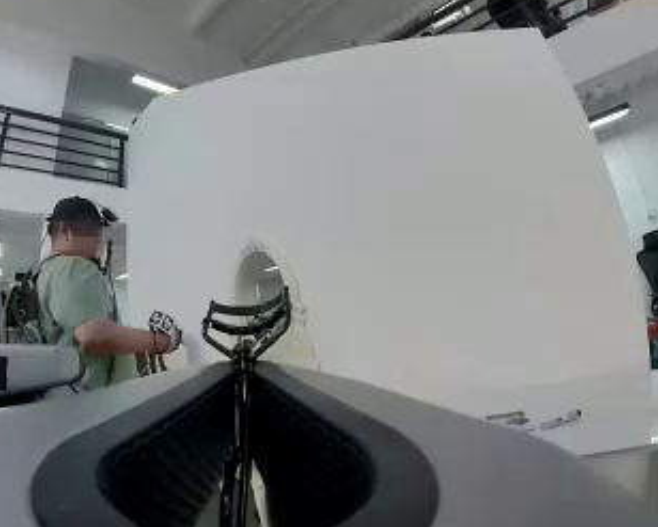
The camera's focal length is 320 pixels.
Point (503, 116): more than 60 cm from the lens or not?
Yes
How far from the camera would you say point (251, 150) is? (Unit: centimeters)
189 cm
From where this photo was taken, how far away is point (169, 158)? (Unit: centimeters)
255 cm
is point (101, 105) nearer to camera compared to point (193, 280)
No
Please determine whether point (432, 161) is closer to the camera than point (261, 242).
Yes
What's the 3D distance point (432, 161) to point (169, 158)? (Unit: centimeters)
232 cm
